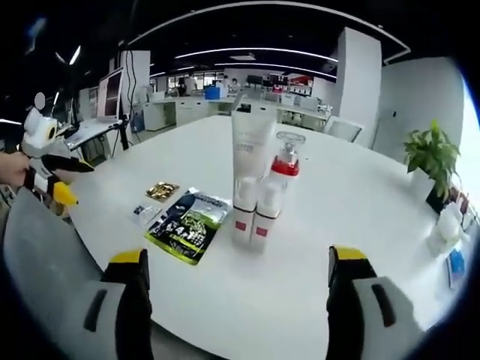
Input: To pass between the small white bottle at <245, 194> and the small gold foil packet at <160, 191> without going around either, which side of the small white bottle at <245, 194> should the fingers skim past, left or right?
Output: Left
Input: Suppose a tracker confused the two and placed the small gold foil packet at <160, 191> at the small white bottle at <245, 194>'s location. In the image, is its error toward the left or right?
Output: Right
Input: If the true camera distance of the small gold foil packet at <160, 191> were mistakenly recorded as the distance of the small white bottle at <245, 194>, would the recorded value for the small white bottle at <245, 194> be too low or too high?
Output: Too high
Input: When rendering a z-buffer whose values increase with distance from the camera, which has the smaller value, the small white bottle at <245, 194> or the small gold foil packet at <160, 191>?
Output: The small white bottle
